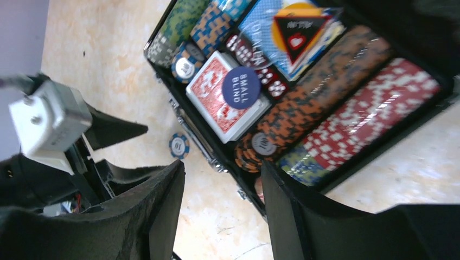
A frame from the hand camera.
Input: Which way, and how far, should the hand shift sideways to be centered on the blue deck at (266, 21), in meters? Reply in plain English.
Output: Should be 0.041 meters right.
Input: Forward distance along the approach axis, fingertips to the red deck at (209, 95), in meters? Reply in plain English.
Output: 0.138 meters ahead.
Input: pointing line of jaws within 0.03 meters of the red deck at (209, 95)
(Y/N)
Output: N
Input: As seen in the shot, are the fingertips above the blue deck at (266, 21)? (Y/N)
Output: N.
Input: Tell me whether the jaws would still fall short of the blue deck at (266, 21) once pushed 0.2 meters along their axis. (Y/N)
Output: N
